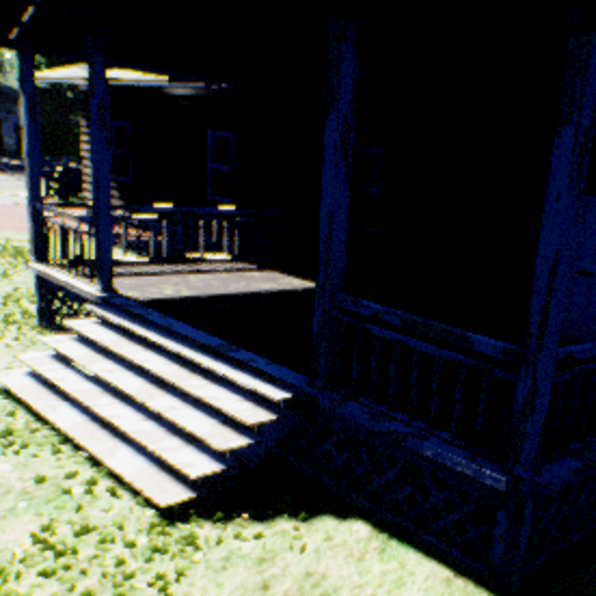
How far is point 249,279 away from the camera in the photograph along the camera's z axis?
43.7 ft

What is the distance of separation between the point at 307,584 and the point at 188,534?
1239mm

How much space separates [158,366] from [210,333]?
3.20ft

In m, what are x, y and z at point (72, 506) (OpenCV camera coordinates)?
(-2.01, 1.98, 6.80)

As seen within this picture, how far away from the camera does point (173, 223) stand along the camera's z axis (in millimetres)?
19551

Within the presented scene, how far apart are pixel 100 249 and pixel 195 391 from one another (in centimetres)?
387

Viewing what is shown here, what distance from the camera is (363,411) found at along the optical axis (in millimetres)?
6499

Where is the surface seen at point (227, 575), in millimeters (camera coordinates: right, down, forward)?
(-542, 2292, 5656)

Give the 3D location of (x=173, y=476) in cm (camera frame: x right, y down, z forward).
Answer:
(-116, 180, 706)

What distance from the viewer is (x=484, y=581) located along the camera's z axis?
550 centimetres

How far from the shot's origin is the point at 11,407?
9256 millimetres

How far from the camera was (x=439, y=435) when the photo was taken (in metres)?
5.85

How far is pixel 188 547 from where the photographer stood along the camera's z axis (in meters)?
6.08

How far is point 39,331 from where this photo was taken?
1259cm

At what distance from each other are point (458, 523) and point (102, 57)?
774 centimetres

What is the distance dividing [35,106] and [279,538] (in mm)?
8927

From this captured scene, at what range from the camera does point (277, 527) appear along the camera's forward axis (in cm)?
640

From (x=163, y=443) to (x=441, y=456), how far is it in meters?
3.06
